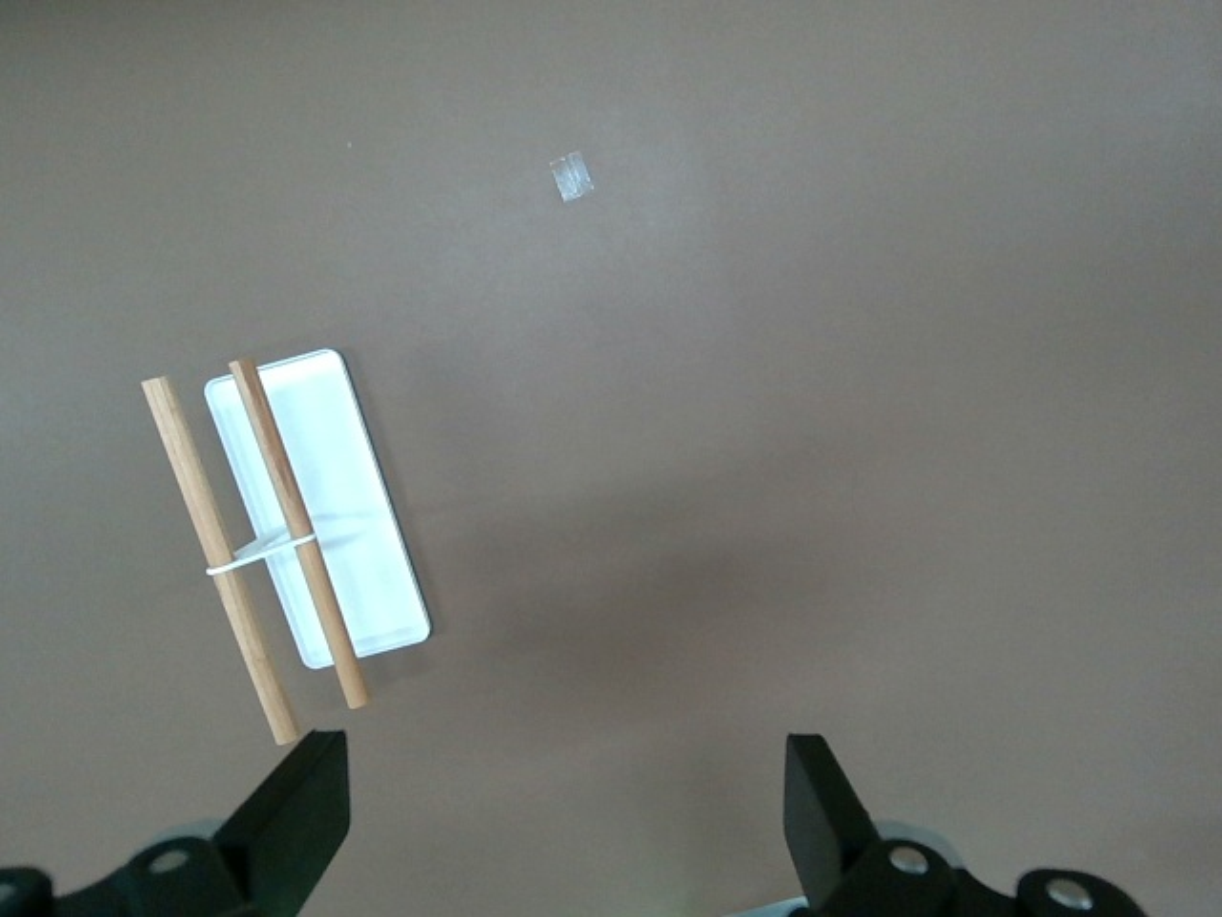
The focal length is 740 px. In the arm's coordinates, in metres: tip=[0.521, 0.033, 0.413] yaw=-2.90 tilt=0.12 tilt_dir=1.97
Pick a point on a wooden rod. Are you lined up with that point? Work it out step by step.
Wooden rod: pixel (163, 402)
Spot straight below the gripper: (594, 437)
Error right in the picture: about -0.252 m
Error up in the picture: about 0.049 m
Picture right, in the arm's axes = (cos(yaw), sin(yaw)) = (cos(-2.90), sin(-2.90)) = (-0.971, -0.239)
Picture up, in the arm's axes = (-sin(yaw), cos(yaw)) = (0.239, -0.971)
Move = error right * picture right + error up * picture up = -0.252 * (-0.971, -0.239) + 0.049 * (0.239, -0.971) = (0.256, 0.013) m
New position = tip + move = (0.521, 0.033) + (0.256, 0.013) = (0.777, 0.046) m
Length of the move = sqrt(0.256^2 + 0.013^2) = 0.256 m
Lined up (within 0.02 m)? 0.256 >= 0.02, so no
